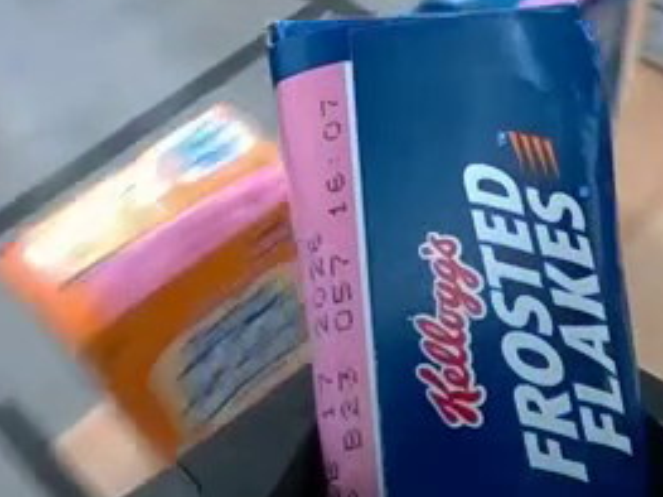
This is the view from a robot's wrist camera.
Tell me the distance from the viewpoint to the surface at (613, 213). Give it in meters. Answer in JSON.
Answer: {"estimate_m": 0.085}
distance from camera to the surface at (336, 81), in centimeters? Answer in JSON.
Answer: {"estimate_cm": 8.8}
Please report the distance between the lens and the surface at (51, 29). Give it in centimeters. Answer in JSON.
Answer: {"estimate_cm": 232.8}
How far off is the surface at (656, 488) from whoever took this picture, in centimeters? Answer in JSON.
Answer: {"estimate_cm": 8.4}
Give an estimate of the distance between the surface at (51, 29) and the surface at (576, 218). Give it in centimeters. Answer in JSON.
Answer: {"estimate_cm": 245.5}
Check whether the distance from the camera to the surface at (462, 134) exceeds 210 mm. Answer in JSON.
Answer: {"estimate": false}
